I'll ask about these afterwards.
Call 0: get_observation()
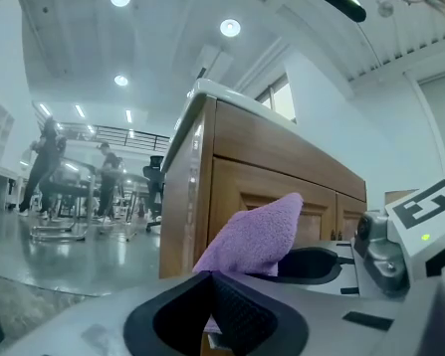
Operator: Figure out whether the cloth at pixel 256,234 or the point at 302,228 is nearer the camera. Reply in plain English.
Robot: The closer one is the cloth at pixel 256,234.
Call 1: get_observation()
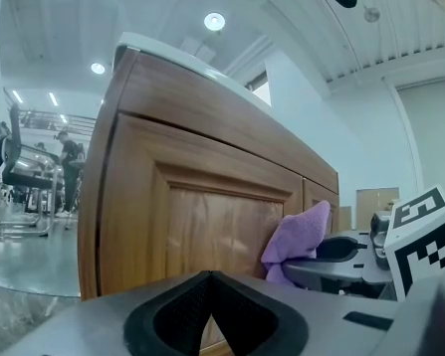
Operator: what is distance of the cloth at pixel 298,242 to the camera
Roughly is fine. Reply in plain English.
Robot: Somewhere near 156 millimetres.
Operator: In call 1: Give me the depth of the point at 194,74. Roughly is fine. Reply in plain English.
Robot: I'd estimate 145 millimetres.
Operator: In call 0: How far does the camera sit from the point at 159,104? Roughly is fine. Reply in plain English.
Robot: I'd say 5366 millimetres.
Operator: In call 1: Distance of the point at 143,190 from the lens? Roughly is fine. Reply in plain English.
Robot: Maybe 102 millimetres.
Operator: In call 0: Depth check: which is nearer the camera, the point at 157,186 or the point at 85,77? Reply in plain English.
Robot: The point at 157,186 is nearer the lens.
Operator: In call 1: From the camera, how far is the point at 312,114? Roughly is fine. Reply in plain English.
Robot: I'd estimate 2463 millimetres.
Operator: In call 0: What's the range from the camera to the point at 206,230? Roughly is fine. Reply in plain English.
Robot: Looks like 135 millimetres.
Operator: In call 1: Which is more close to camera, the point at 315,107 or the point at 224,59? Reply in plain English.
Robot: The point at 315,107, it seems.
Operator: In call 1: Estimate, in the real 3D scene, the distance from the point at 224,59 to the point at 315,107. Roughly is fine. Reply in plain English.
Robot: 2996 millimetres
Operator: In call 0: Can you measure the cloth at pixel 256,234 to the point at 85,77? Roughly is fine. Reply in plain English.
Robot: That's roughly 6434 millimetres.
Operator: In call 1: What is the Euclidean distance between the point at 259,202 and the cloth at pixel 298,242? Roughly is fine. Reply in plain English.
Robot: About 66 millimetres, straight-line.
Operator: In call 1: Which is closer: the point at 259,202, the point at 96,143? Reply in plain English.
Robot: The point at 96,143 is nearer the lens.
